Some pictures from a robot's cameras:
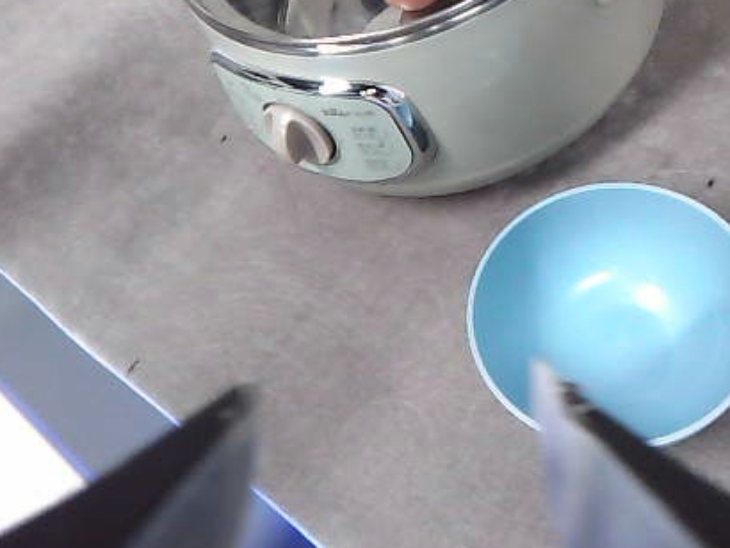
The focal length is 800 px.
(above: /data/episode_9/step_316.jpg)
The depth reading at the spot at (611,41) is 36.8 cm.
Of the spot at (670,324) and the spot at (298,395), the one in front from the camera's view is the spot at (670,324).
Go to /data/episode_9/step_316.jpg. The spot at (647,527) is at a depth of 9.1 cm.
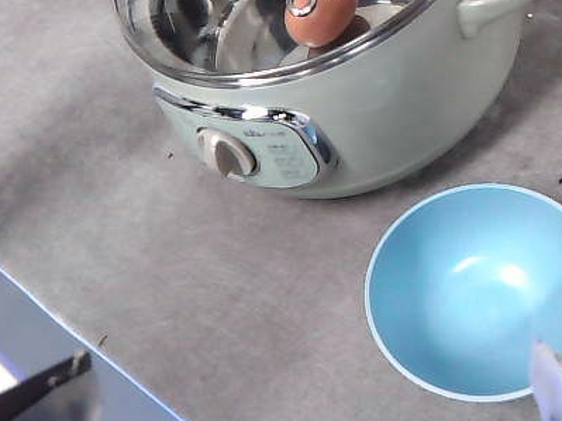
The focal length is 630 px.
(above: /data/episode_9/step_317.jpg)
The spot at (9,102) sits 64.2 cm from the camera.
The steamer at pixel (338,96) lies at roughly 33.7 cm from the camera.
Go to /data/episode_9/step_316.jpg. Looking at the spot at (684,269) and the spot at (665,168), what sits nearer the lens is the spot at (684,269).
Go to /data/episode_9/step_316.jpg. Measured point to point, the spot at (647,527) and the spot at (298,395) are 34.2 cm apart.
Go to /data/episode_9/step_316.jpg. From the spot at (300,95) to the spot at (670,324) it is 19.9 cm.
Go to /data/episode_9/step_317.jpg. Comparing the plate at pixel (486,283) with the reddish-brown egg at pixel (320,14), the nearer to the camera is the plate.
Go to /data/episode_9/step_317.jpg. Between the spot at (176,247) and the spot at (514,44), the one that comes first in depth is the spot at (514,44).
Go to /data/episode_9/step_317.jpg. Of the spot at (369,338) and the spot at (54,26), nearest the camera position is the spot at (369,338).
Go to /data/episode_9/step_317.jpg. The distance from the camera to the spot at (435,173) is 42.4 cm.
